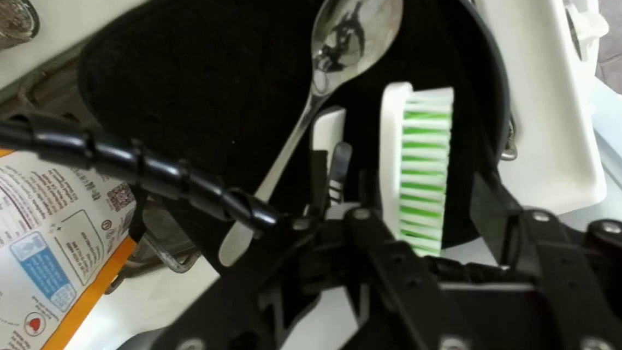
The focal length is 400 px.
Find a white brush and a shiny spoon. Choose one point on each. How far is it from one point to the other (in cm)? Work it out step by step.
White brush: pixel (390, 159), depth ≈ 16.5 cm
Shiny spoon: pixel (358, 22), depth ≈ 17.3 cm
Difference across the image ≈ 6.1 cm
Depth difference = 17.3 - 16.5 = 0.8 cm
Total distance = √(difference across the image² + depth difference²) = √(6.1² + 0.8²) = 6.2 cm
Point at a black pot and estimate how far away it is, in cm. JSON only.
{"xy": [494, 66], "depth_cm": 17.5}
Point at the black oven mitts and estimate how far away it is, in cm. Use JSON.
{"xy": [179, 82], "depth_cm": 18.9}
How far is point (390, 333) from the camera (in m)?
0.082
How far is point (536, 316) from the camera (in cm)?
8.7
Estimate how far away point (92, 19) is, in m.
0.304
